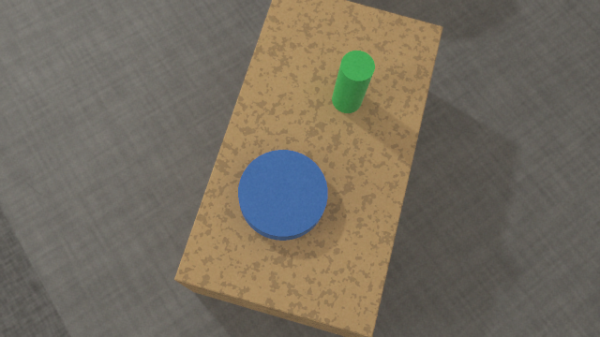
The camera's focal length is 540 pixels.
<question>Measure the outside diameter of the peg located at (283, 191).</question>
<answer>41 millimetres.</answer>
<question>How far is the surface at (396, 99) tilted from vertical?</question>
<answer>90 deg.</answer>
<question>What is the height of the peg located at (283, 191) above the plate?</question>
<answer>10 millimetres.</answer>
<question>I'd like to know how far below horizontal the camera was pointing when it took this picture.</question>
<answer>72 deg.</answer>
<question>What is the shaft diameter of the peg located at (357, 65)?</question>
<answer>15 millimetres.</answer>
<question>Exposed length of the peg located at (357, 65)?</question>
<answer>35 millimetres.</answer>
